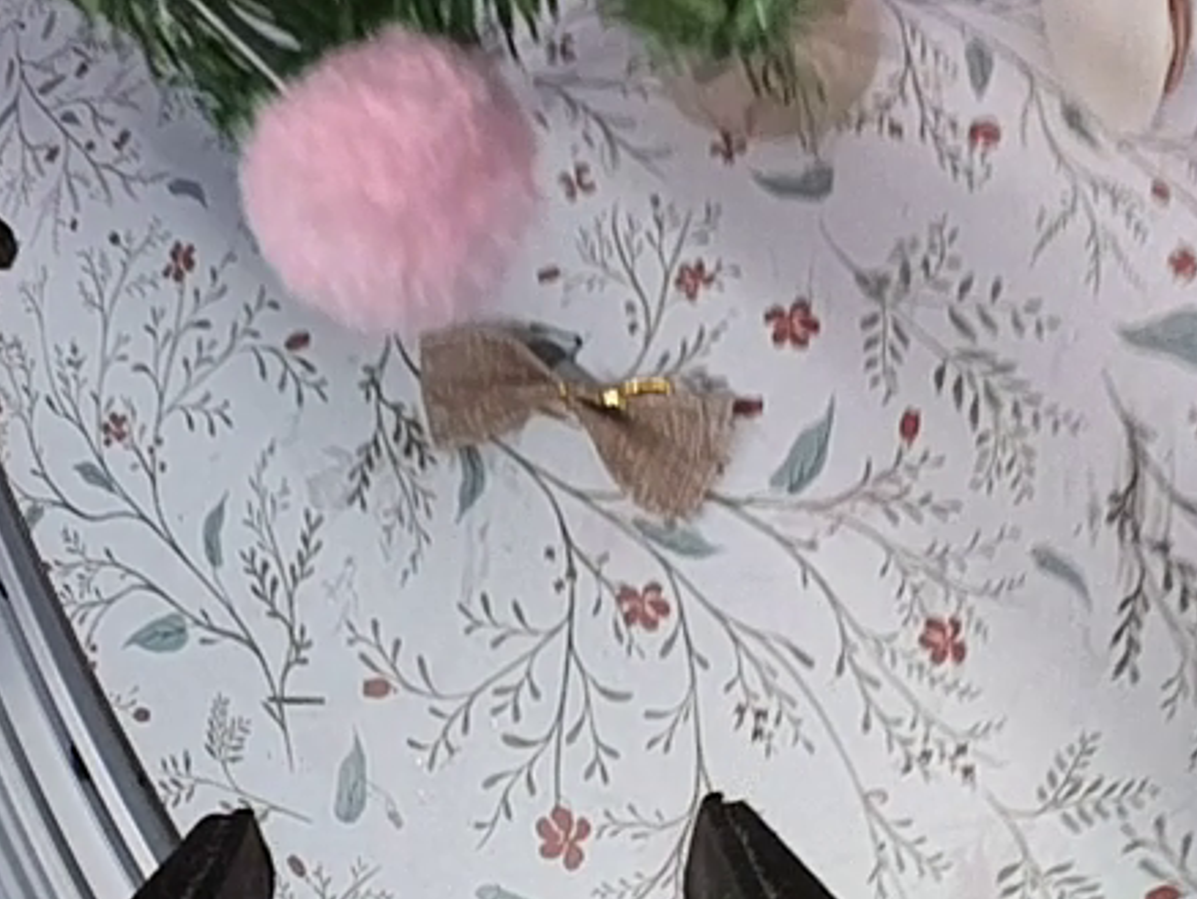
If fog creeps into the image from the top edge, which of the burlap bow or the pink pompom is swallowed first? the pink pompom
If a radar at the camera scanned the scene, which of the pink pompom or the burlap bow would give the longer echo delay? the burlap bow
Which way could the pink pompom slide in the image and risk hitting the burlap bow, right or left? right
Would the burlap bow take up more of the picture if it were relocated to the pink pompom's position? yes
Which way, right or left, would the burlap bow travel in the picture if someone kicked it straight away from the pink pompom? right
